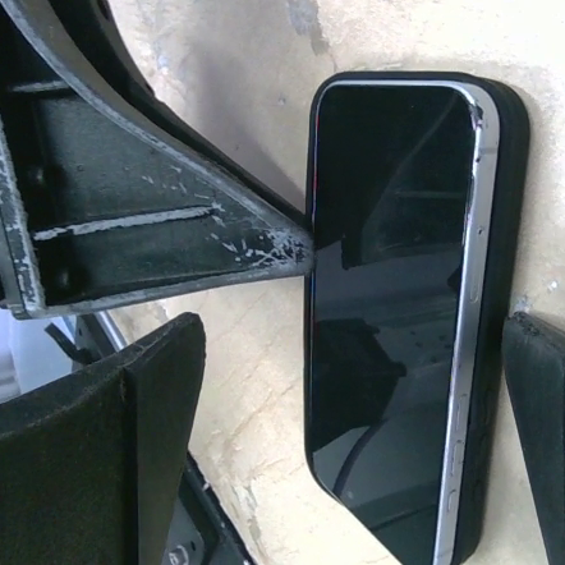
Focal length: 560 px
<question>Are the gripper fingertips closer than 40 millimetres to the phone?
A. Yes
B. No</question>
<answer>B. No</answer>
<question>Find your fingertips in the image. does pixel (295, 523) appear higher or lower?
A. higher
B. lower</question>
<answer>B. lower</answer>
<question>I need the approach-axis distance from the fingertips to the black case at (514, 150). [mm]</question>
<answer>26 millimetres</answer>
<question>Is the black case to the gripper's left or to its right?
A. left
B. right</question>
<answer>B. right</answer>
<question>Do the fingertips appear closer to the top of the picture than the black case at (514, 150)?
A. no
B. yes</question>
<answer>A. no</answer>
